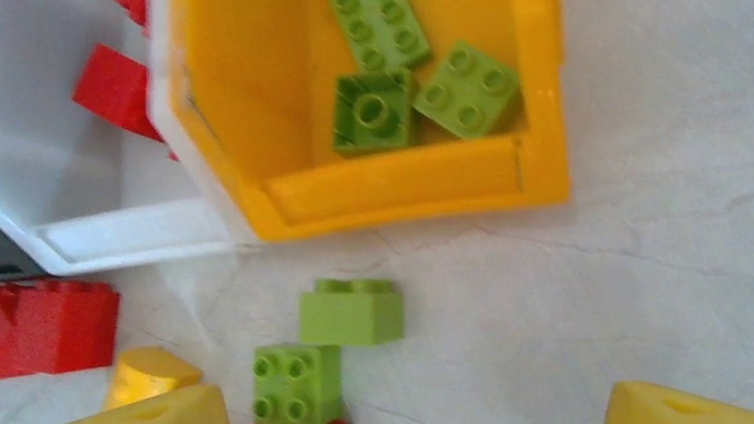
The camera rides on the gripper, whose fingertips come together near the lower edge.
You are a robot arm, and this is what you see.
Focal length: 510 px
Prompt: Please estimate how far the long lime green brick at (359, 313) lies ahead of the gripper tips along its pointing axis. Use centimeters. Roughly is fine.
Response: Something like 8 centimeters.

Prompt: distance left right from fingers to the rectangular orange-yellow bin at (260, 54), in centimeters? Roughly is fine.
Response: Approximately 6 centimeters to the left.

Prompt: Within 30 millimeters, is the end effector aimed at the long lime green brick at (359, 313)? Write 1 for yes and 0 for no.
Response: 0

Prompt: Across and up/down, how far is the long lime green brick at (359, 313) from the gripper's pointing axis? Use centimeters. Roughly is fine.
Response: It's 2 centimeters to the left and 4 centimeters down in the gripper's frame.

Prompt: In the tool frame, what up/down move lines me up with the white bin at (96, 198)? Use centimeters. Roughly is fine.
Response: For the arm to point straight at the white bin at (96, 198), its up/down shift in the gripper's frame is 3 centimeters down.

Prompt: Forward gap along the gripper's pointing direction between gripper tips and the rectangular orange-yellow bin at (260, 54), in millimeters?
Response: 141 millimeters more.

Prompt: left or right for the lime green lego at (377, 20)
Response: I'd say left.

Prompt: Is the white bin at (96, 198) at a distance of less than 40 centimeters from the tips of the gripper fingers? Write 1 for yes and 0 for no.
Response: 1

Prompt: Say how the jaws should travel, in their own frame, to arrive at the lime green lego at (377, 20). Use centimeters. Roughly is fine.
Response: In the end effector's frame, the offset from the fingertips to the lime green lego at (377, 20) is 2 centimeters to the left, 5 centimeters up and 17 centimeters forward.

